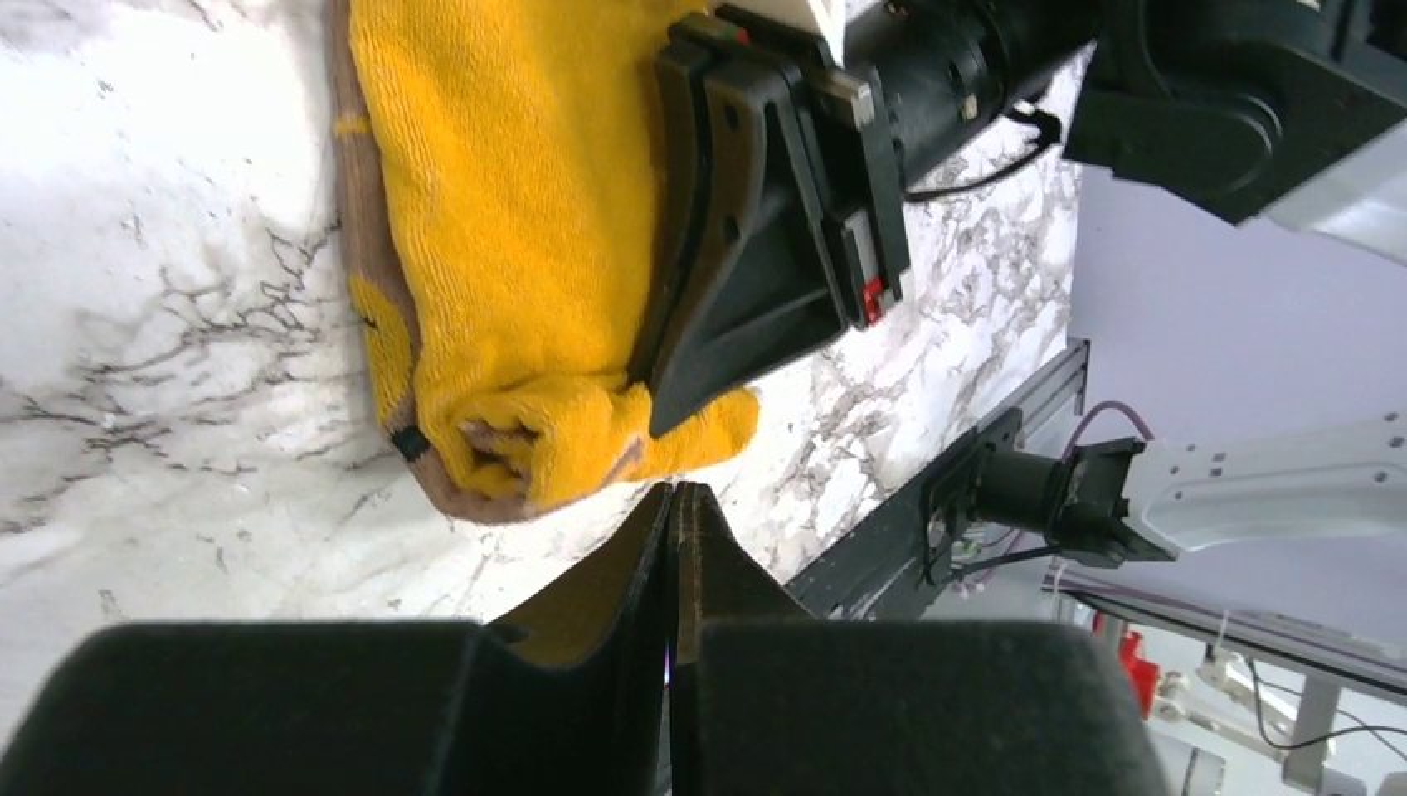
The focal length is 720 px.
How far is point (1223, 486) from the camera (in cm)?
42.0
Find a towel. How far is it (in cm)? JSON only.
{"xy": [500, 148], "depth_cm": 19.8}
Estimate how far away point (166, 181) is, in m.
0.16
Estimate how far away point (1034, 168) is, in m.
0.59
